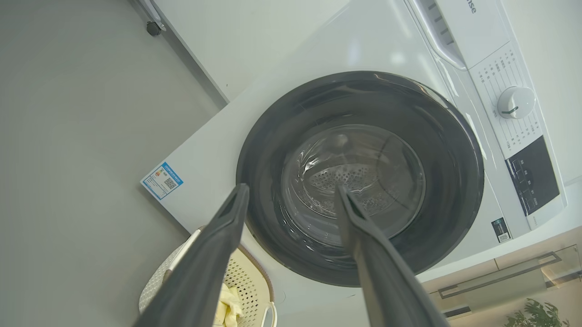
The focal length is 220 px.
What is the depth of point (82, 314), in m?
0.371
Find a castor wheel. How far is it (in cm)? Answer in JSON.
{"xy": [152, 27], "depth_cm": 97.8}
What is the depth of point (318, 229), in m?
0.551
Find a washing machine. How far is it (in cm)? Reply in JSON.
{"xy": [393, 112], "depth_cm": 39.7}
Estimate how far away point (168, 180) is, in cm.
54.4
